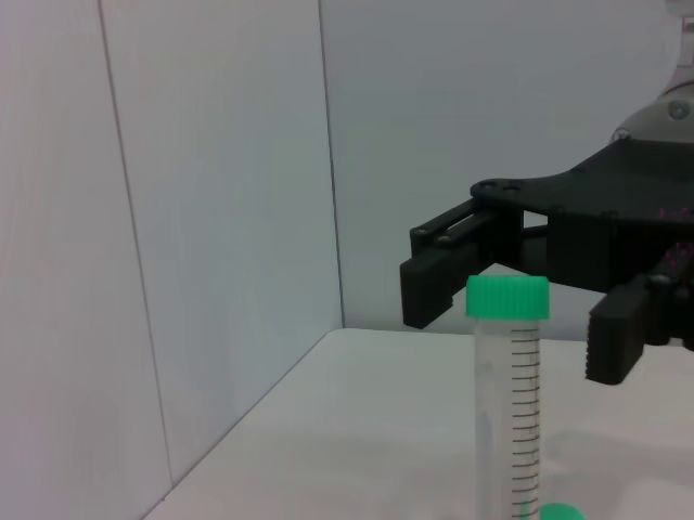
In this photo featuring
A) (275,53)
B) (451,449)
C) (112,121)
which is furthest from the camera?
(275,53)

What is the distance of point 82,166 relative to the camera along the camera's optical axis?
429 mm

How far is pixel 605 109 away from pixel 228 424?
19.82 inches

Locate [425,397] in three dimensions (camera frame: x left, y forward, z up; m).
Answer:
(-0.086, 0.662, -0.134)

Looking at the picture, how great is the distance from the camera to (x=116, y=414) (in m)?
0.47

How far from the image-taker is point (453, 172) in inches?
30.58

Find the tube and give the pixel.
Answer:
[510,402]

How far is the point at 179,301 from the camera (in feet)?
1.75

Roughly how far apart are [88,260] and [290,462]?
24.4 cm

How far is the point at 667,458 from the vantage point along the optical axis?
0.54m

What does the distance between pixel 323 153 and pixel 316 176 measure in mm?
38

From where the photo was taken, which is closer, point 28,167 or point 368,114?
point 28,167

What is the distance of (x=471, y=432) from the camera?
591mm

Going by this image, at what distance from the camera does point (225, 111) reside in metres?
0.58

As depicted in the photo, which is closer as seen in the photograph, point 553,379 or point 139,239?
point 139,239

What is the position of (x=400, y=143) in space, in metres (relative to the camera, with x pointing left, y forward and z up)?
(-0.072, 0.788, 0.143)

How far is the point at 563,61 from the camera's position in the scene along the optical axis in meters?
0.70

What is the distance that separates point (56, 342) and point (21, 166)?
11.0 centimetres
